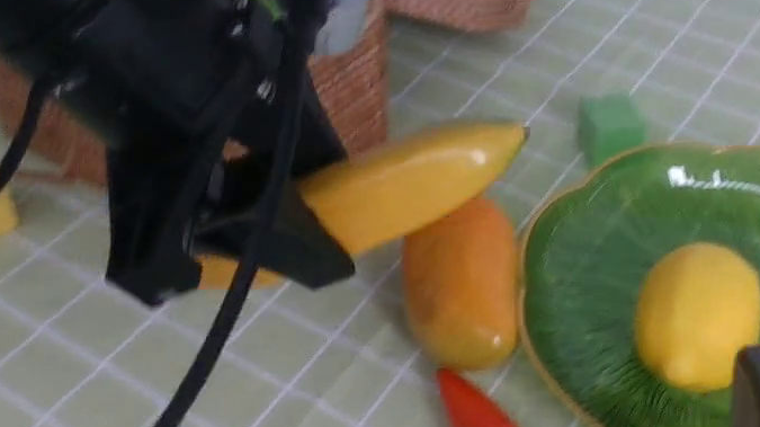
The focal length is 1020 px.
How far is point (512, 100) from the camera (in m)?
0.757
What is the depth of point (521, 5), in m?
0.767
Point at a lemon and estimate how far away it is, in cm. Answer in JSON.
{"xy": [700, 299], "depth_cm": 52.6}
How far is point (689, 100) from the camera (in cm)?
75.8
